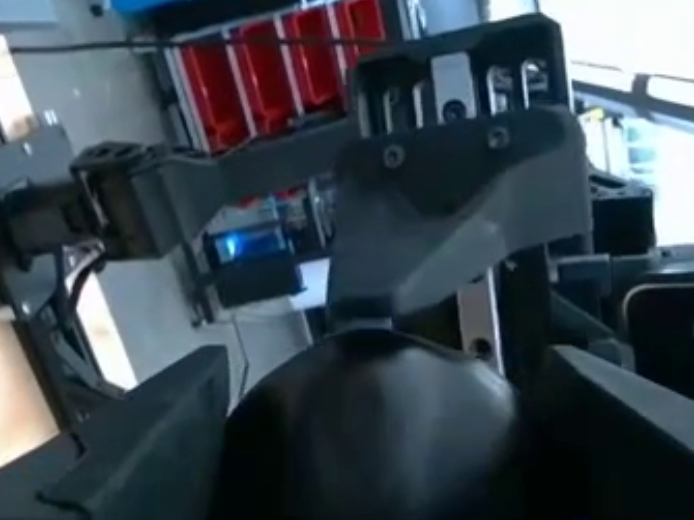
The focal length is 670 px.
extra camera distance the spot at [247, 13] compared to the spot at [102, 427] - 386.8 cm.
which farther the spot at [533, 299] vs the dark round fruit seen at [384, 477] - The spot at [533, 299].
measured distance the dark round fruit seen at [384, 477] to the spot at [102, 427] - 3.5 cm.
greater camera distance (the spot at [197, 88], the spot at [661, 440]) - The spot at [197, 88].
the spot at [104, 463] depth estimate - 6.6 cm.
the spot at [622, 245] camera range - 25.1 cm.
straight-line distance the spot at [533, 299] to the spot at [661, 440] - 10.1 cm.
